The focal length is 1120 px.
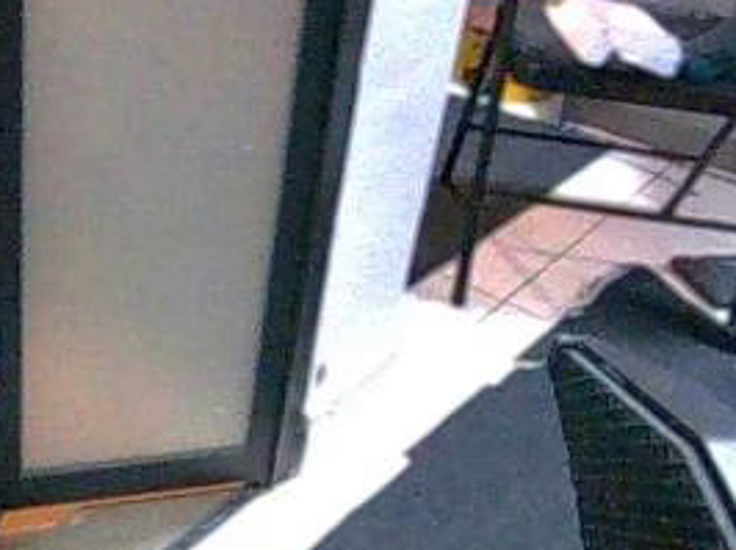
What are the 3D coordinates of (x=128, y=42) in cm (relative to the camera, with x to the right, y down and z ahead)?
(-21.0, -20.5, 96.6)

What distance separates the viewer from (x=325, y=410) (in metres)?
1.356

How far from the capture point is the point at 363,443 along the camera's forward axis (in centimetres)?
142.1

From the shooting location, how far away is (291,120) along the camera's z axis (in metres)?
1.093

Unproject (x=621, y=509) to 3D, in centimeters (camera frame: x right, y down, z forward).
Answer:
(2.1, 2.0, 10.3)

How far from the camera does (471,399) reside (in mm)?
1535

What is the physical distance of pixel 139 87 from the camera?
991 millimetres

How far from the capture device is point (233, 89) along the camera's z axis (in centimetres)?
104.1

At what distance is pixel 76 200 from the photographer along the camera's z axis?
3.345 feet

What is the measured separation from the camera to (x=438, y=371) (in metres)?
1.569

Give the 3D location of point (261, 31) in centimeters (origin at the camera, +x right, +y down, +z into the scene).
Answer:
(-9.8, -22.3, 102.6)

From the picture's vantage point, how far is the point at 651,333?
173.4 cm
